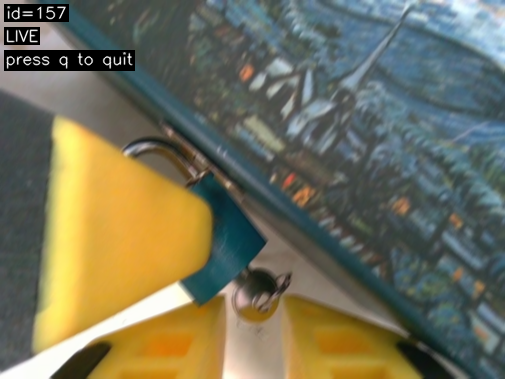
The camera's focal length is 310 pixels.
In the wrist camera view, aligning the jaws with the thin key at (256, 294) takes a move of 0.001 m to the right and 0.009 m up.
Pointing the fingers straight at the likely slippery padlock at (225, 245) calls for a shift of 0.008 m to the left and 0.026 m up.
